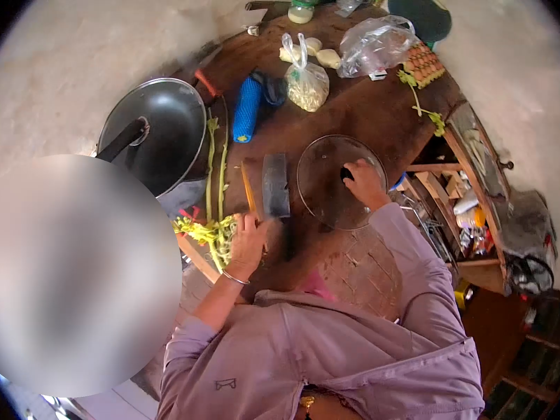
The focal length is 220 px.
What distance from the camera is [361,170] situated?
0.46 m

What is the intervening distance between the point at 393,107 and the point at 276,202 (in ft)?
1.73

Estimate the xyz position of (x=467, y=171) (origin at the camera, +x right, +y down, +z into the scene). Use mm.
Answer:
(889, -191, 723)

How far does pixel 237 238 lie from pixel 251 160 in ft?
0.73

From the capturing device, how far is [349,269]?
1308mm

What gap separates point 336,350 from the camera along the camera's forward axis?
0.725 feet

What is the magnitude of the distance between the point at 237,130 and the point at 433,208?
1.66 metres

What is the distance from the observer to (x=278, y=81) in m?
0.56

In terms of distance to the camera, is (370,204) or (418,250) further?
(370,204)

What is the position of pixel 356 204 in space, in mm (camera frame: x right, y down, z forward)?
(221, -15, 596)

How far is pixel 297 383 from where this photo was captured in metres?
0.17

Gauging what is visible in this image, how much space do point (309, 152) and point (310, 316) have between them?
1.370ft

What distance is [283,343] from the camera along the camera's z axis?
262 mm

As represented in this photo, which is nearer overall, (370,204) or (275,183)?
(370,204)

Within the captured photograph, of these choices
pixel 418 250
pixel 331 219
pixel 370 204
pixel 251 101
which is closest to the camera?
pixel 418 250

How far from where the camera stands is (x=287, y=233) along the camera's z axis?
0.56 metres

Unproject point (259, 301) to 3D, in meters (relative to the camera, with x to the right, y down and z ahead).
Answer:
(-0.057, 0.245, 0.541)

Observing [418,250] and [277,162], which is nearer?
[418,250]

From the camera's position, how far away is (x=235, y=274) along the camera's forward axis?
41.0 centimetres

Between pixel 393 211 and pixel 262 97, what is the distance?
0.45m

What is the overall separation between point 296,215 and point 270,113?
0.963ft

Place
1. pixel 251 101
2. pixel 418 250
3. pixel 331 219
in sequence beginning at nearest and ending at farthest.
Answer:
pixel 418 250 < pixel 251 101 < pixel 331 219

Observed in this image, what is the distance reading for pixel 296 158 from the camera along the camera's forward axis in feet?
1.85
